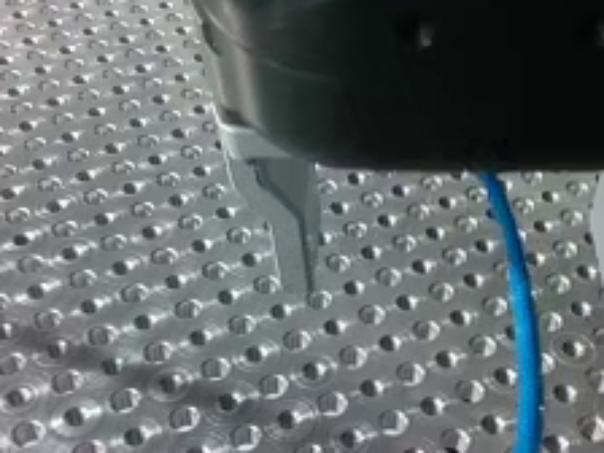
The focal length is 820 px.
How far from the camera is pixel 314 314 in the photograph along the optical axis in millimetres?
287

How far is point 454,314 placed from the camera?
0.944 feet

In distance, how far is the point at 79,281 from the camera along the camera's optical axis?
0.989ft

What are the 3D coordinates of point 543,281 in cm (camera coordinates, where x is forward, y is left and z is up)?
(29.7, -8.9, -2.1)

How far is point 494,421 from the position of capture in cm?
25.5

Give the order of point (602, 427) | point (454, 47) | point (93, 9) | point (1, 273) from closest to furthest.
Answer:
point (454, 47)
point (602, 427)
point (1, 273)
point (93, 9)

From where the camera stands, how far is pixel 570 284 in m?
0.30

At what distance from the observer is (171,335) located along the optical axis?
0.28m

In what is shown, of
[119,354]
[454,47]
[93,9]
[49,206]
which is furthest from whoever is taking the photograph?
[93,9]

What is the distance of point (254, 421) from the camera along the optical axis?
254 millimetres

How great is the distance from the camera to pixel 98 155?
352 mm

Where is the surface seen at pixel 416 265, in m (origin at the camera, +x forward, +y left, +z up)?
(0.307, -0.043, -0.015)

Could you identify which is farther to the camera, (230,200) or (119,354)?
(230,200)

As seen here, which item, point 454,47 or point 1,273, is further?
point 1,273

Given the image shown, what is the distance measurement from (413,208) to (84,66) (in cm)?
17.8

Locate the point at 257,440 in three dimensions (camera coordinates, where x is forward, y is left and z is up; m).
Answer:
(0.249, 0.013, -0.064)

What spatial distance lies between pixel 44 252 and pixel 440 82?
25.0 centimetres

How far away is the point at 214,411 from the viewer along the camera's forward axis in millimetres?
257

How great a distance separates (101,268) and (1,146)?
0.09 meters

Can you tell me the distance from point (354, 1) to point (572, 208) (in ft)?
0.90

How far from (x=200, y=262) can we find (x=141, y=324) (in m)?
0.03

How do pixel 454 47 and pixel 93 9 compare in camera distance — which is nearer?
pixel 454 47

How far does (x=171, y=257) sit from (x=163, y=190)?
1.44 inches
